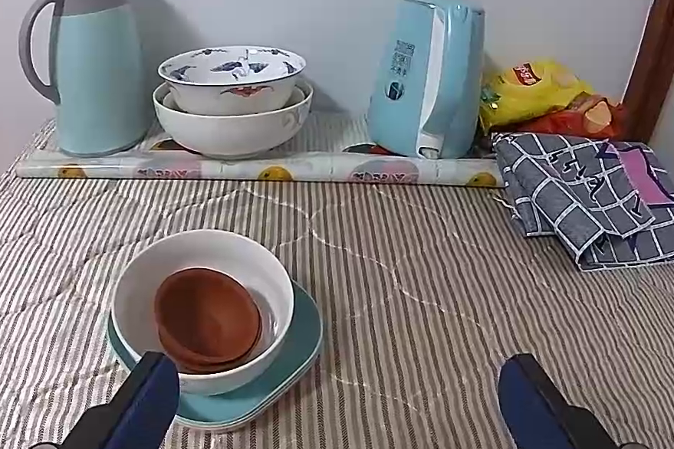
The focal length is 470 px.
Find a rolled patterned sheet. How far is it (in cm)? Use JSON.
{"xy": [263, 166], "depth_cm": 51.5}
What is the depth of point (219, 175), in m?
0.513
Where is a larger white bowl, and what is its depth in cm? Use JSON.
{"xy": [232, 130], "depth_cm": 48.2}
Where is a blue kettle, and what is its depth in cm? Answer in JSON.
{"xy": [428, 77], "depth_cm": 51.5}
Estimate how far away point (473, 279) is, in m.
0.440
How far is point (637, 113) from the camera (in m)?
0.704
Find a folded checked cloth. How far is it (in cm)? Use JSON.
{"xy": [600, 199], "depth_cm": 50.9}
